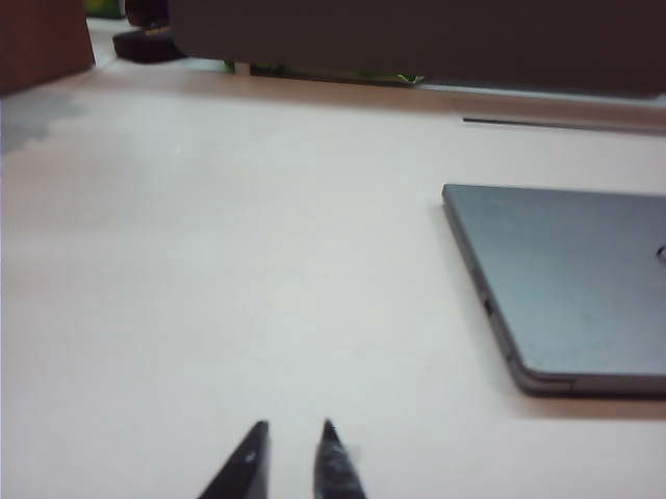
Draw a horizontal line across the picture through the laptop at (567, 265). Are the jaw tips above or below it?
below
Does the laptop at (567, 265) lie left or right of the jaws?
right
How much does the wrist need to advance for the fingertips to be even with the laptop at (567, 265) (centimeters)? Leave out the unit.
23.1
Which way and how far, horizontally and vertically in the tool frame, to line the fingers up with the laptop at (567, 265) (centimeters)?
right: 17.0, down: 9.6
